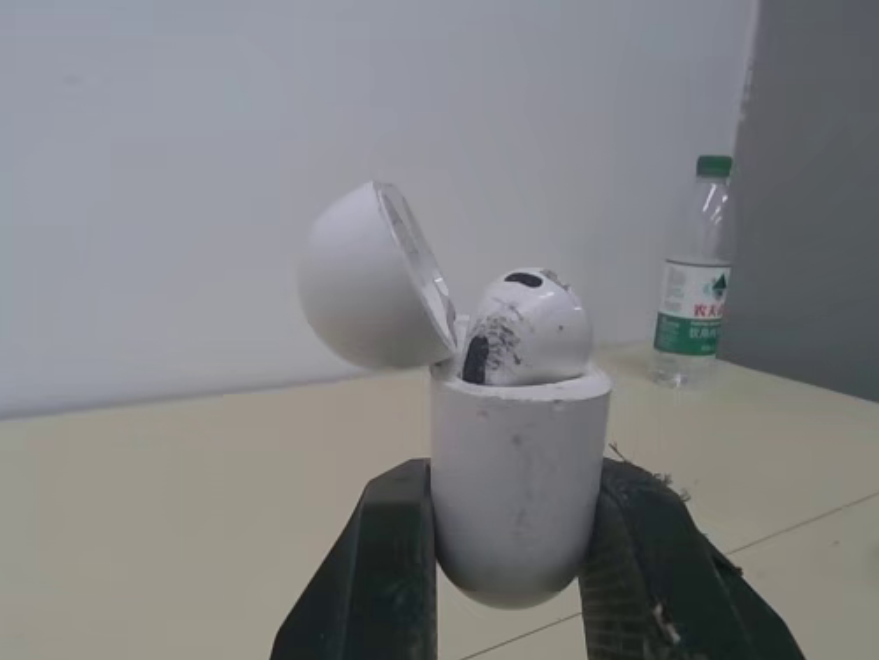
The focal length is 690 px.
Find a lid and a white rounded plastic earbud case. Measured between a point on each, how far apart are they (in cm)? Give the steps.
Lid: at (375, 303), depth ≈ 7.0 cm
White rounded plastic earbud case: at (521, 395), depth ≈ 7.3 cm
Gap across the image ≈ 1.8 cm
Depth gap = 7.3 − 7.0 = 0.3 cm
Distance = √(gap across the image² + depth gap²) = √(1.8² + 0.3²) = 1.8 cm
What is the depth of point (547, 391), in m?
0.074
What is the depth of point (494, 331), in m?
0.075
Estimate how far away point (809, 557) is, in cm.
37.4
